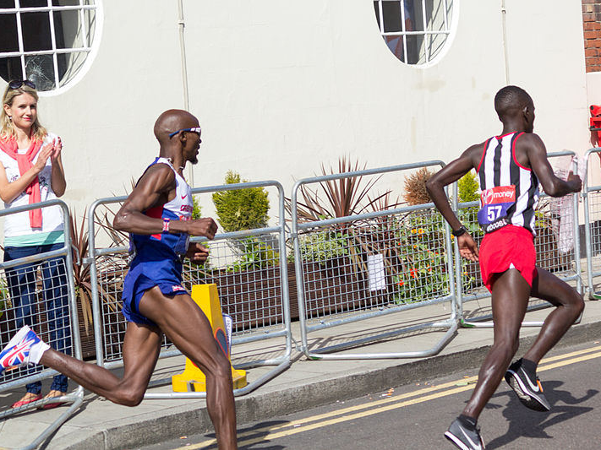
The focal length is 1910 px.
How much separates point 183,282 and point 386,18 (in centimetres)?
1080

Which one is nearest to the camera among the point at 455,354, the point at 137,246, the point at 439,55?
the point at 137,246

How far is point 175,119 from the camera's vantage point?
10.2 meters

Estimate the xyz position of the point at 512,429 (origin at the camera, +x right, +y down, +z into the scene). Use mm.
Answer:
(1317, 1270, 11855)

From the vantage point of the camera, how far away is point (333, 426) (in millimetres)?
12641

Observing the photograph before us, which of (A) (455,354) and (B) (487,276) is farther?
(A) (455,354)

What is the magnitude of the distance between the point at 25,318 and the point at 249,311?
2748 mm

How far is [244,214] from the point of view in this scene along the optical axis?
67.9ft

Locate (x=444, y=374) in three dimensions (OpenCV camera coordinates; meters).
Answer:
(1.14, 1.19, 15.21)

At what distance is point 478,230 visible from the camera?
1830 cm

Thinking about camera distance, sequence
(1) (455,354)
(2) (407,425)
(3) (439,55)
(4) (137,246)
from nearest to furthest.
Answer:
1. (4) (137,246)
2. (2) (407,425)
3. (1) (455,354)
4. (3) (439,55)

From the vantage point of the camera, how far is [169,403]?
13178 mm

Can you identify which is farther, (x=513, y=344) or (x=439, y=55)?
(x=439, y=55)

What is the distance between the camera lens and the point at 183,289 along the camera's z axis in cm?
1016

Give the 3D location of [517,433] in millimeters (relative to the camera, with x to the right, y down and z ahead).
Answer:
(1327, 1276, 11667)

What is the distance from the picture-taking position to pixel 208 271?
612 inches

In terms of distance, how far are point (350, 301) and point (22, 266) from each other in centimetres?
385

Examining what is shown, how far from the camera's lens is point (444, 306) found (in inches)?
757

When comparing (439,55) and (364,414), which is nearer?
(364,414)

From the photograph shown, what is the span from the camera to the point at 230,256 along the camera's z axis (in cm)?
1509

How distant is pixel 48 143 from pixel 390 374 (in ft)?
10.4

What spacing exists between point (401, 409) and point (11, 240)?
2.96 m

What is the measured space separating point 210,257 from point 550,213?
646cm
